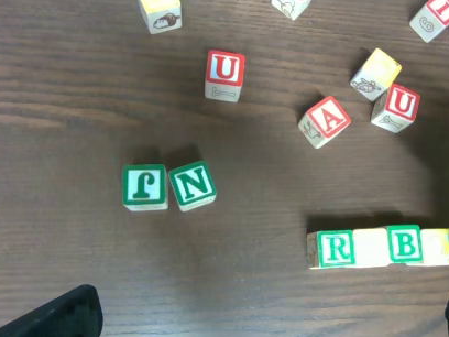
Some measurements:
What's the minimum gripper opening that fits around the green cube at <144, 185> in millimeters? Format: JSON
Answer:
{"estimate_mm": 31}
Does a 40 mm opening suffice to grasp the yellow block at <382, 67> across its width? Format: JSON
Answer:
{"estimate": true}
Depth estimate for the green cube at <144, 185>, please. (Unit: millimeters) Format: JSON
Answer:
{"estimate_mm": 262}
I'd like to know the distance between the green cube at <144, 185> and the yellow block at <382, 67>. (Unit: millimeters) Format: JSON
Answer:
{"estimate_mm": 228}
